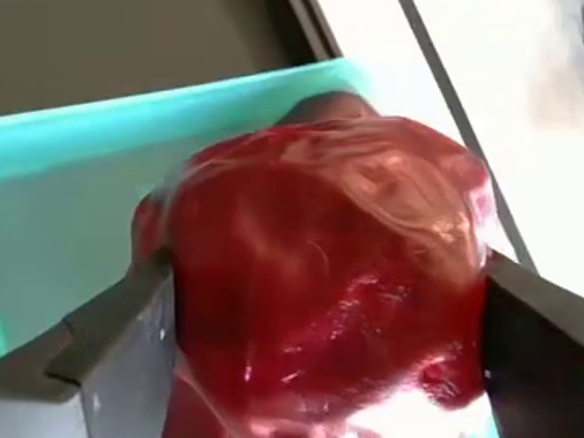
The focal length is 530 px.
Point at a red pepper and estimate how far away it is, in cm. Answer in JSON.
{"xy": [322, 218], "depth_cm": 8.9}
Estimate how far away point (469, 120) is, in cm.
174.8
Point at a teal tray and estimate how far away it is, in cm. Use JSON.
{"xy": [51, 172], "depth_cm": 21.8}
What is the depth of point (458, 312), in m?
0.087
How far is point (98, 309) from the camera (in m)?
0.080
